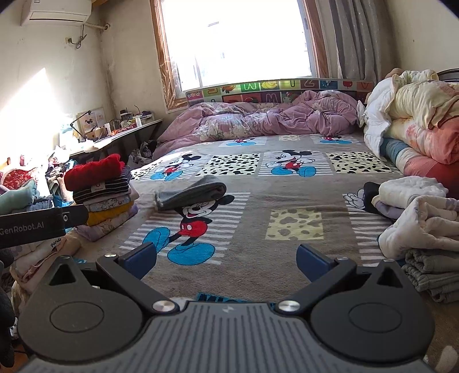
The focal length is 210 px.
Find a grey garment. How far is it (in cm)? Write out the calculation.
Pixel: (209, 188)
Opposite edges: (154, 199), (225, 184)
Size in the image = sqrt((225 - 154)**2 + (199 - 184)**2) = 73 px
True size ~ 23.5 cm
Depth = focal length * true size / size in the image = 210 * 23.5 / 73 = 67.6 cm
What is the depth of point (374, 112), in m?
0.88
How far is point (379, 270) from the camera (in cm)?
6.7
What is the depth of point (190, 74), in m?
1.78
